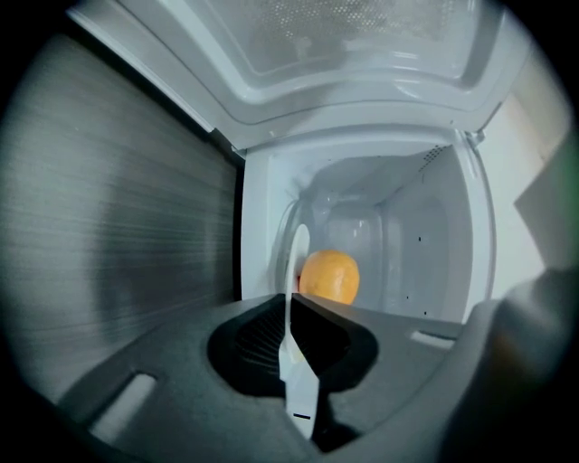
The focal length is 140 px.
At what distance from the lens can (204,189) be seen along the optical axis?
106 millimetres

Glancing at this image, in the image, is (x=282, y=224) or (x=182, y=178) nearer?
(x=182, y=178)

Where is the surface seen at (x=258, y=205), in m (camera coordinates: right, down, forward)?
(-0.028, -0.021, 0.119)

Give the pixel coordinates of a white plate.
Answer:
(298,263)

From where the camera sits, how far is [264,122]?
93 mm

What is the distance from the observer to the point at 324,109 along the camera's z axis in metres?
0.079

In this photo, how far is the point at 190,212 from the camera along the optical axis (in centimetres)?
9.4

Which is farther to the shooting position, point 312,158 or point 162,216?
point 312,158

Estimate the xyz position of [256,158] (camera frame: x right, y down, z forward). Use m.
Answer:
(-0.032, -0.070, 0.123)

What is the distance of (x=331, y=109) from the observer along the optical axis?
78mm

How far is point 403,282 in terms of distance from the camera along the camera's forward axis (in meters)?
0.205

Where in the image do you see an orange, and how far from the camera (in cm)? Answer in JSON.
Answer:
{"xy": [329, 276], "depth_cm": 11.9}

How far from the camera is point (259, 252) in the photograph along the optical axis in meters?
0.115

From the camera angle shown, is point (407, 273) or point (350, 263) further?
point (407, 273)

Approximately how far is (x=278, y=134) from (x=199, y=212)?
94 millimetres

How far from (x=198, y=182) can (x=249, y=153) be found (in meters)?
0.057

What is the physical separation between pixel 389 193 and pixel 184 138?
1.019ft

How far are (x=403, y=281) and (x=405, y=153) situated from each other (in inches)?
9.02

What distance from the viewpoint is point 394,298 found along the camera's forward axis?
0.222 meters
